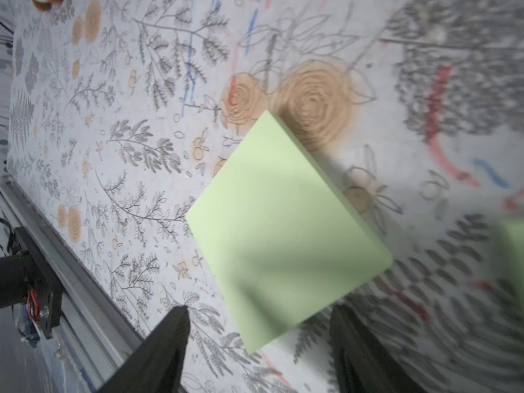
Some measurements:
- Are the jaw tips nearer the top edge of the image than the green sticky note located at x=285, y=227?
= no
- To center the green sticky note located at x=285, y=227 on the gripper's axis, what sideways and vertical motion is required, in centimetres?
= 1.0 to the right; 3.1 up
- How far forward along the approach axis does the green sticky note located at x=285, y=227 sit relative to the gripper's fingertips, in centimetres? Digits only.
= 1.6
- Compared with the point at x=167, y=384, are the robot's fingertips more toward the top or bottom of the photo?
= top
